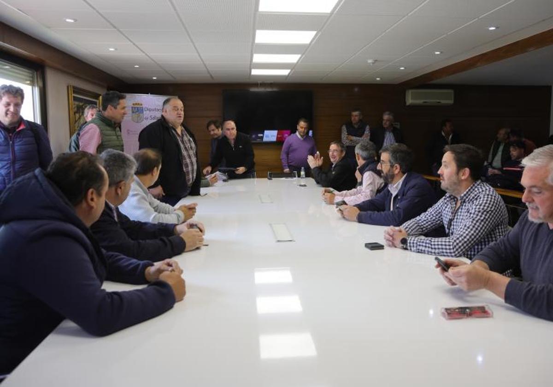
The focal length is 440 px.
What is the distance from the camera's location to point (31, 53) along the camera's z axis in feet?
15.7

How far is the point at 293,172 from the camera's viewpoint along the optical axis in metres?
5.84

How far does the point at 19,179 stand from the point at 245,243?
116cm

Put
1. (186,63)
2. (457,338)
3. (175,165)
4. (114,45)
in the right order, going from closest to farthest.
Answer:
(457,338) < (175,165) < (114,45) < (186,63)

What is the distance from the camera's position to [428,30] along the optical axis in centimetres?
458

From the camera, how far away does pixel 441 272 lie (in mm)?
1519

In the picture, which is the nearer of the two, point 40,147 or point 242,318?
point 242,318

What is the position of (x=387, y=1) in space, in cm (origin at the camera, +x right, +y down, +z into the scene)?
(92, -160, 362)

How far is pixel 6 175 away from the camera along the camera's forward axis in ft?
12.3

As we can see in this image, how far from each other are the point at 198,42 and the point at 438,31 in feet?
8.73

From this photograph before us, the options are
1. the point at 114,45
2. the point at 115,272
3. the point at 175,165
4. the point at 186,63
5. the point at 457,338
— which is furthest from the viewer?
the point at 186,63

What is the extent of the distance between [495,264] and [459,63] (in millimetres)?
5547

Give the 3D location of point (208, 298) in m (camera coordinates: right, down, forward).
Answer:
(-0.22, 0.34, 1.43)

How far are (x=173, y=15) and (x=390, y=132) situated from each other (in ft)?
17.8

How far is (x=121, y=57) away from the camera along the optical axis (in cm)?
589

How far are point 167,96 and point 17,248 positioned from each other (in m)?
7.55

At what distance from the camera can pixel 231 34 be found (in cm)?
470

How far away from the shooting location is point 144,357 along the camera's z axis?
3.45 feet

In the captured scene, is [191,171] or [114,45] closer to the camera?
[191,171]

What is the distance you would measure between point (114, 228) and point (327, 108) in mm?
7435

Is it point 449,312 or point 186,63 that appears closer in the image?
point 449,312

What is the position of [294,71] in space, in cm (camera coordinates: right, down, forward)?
(30, -202, 720)

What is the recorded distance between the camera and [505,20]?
4.25 m
